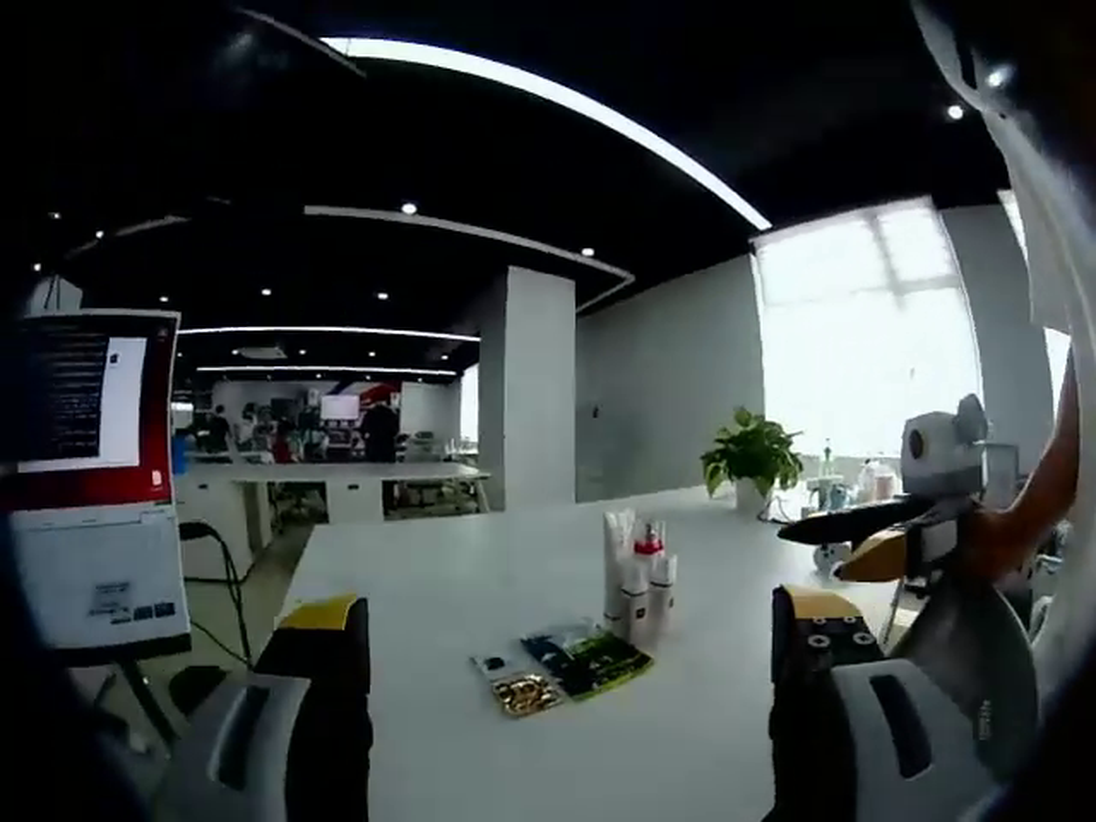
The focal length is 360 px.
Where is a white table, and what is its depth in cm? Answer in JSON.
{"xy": [428, 591], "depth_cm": 55.7}
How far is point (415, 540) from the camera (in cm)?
85.1
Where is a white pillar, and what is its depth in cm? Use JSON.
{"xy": [528, 386], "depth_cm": 302.9}
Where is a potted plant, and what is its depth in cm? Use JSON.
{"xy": [750, 454], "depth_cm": 109.8}
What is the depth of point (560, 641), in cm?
42.0
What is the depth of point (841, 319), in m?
1.89
